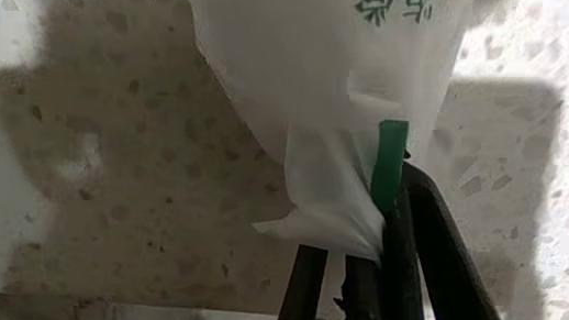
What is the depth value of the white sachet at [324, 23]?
10.3 cm

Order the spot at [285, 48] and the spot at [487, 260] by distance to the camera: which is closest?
the spot at [285, 48]

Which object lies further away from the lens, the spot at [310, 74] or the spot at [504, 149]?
the spot at [504, 149]

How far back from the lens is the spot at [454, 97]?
14.4 cm

